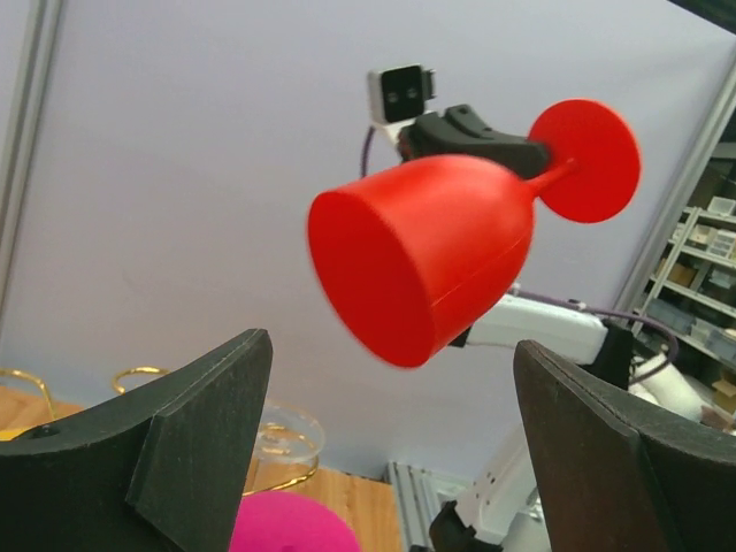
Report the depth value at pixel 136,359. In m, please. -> Approx. 0.873 m
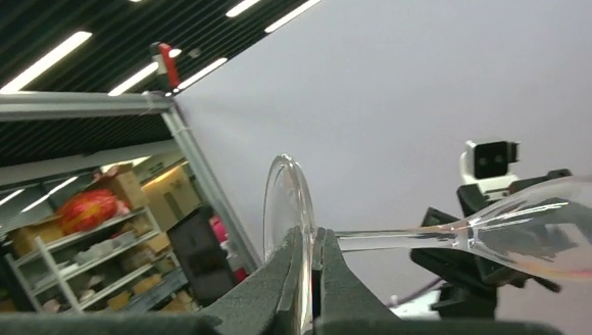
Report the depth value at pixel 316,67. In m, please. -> Approx. 0.883 m
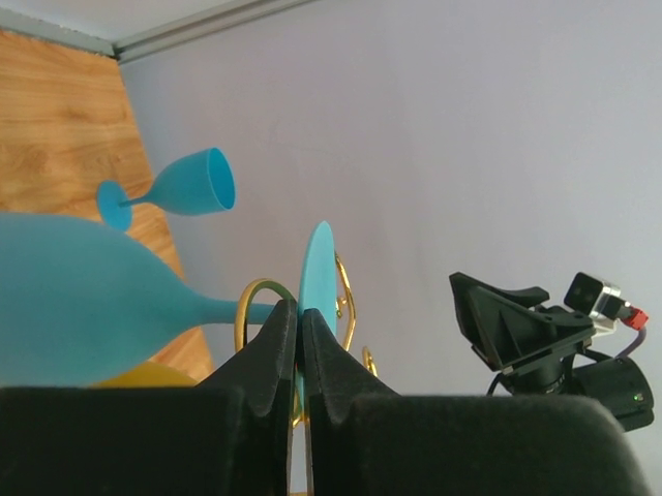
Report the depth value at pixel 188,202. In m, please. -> Approx. 0.552 m
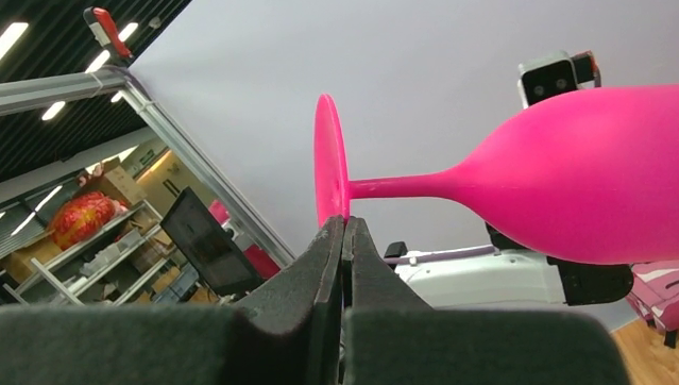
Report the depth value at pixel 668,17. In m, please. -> Approx. 0.670 m
